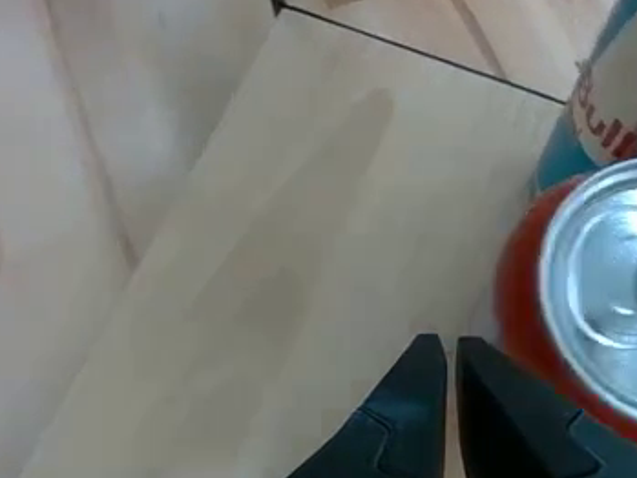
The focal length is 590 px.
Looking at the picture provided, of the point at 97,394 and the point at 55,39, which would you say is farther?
the point at 55,39

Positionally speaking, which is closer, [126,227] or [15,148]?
[126,227]

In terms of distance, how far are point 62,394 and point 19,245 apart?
79 millimetres

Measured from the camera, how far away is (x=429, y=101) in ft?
0.861

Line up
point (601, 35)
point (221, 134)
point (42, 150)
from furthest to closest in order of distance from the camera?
point (42, 150) > point (221, 134) > point (601, 35)

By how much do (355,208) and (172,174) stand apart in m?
0.113

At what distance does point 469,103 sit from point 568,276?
0.169m

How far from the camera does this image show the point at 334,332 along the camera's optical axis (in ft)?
0.758

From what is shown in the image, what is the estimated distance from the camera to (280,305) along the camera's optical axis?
9.36 inches

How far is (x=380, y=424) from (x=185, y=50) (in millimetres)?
310

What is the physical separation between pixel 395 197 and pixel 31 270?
182 millimetres

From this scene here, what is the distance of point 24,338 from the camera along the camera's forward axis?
0.295 meters

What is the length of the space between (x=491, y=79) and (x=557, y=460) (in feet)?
0.760

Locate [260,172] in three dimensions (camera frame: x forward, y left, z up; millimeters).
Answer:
(259, 23, 28)

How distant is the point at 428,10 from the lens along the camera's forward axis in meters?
0.335

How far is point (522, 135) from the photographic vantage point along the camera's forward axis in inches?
9.88

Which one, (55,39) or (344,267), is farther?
(55,39)

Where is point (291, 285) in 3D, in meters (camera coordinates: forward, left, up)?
(0.240, 0.010, -0.019)

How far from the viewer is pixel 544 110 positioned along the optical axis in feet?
0.835

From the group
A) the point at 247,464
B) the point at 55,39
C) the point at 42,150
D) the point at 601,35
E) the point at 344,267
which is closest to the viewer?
the point at 601,35

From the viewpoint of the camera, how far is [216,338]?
9.32 inches

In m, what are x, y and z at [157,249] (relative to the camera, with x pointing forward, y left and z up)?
(0.253, 0.064, -0.004)

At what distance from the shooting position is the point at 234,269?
24.6 centimetres
